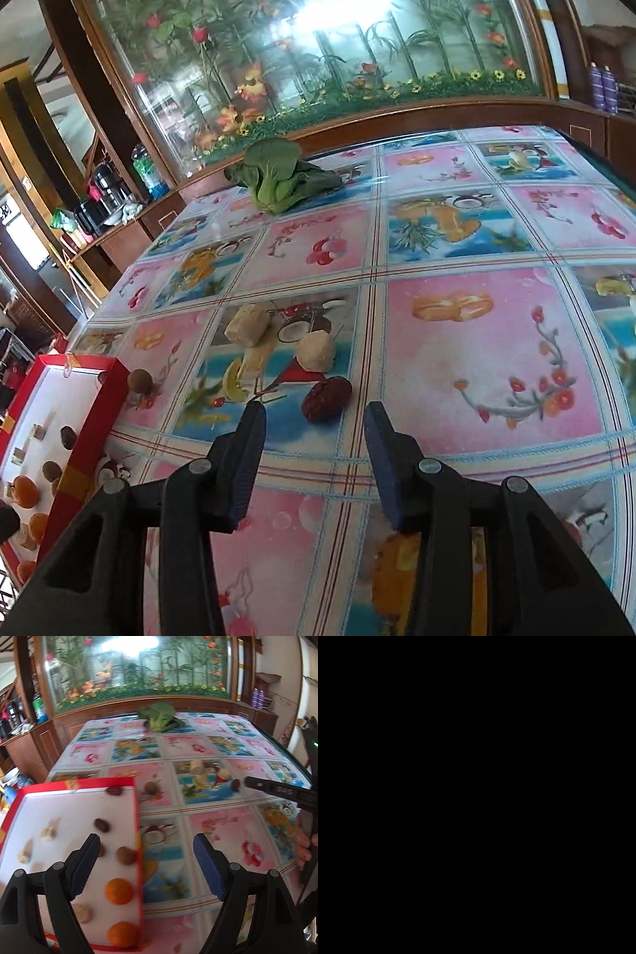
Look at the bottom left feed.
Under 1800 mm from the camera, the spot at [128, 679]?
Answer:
Yep.
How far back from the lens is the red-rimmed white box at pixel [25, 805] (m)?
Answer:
Looks like 0.226 m.
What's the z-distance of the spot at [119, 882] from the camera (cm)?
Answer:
About 13.9 cm.
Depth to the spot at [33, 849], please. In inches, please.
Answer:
It's roughly 6.6 in from the lens.
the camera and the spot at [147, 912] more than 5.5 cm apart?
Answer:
Yep.
